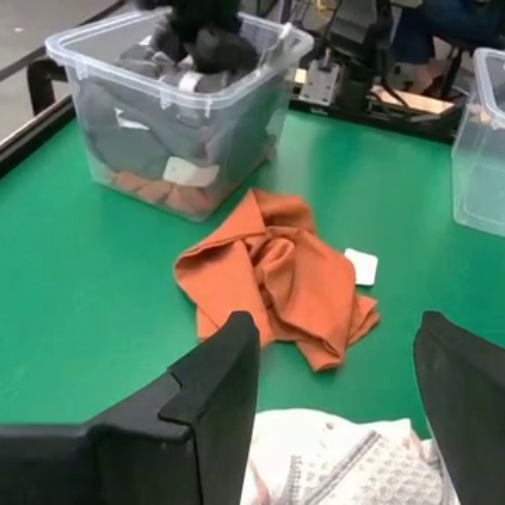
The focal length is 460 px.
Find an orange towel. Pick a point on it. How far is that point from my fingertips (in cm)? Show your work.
Where the fingertips would meet: at (335, 336), depth ≈ 11.0 cm
Orange towel: at (263, 268), depth ≈ 40.1 cm
Ahead = object depth - fingertip depth = 40.1 - 11.0 = 29.1 cm
Right of the fingertips ≈ -3.7 cm
Down from the fingertips ≈ -0.9 cm
Distance = √(ahead² + right² + down²) = √(29.1² + (-3.7)² + (-0.9)²) = 29.3 cm
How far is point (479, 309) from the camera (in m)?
0.47
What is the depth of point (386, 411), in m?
0.36
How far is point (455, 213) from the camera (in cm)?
57.0
